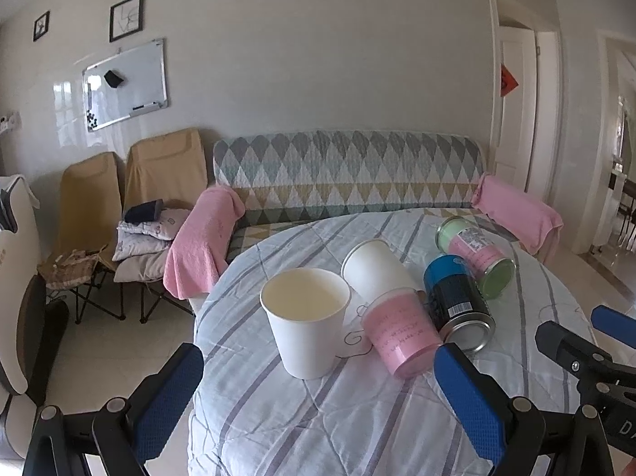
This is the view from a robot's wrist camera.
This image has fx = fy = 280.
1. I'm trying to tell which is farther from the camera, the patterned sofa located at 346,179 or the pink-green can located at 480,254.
patterned sofa
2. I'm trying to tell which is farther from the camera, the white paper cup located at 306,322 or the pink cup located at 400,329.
pink cup
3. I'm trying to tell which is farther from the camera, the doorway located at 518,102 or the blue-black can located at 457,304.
doorway
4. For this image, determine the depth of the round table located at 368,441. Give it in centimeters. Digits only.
18.9
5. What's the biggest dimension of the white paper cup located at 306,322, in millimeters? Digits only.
98
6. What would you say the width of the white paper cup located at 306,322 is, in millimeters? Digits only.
63
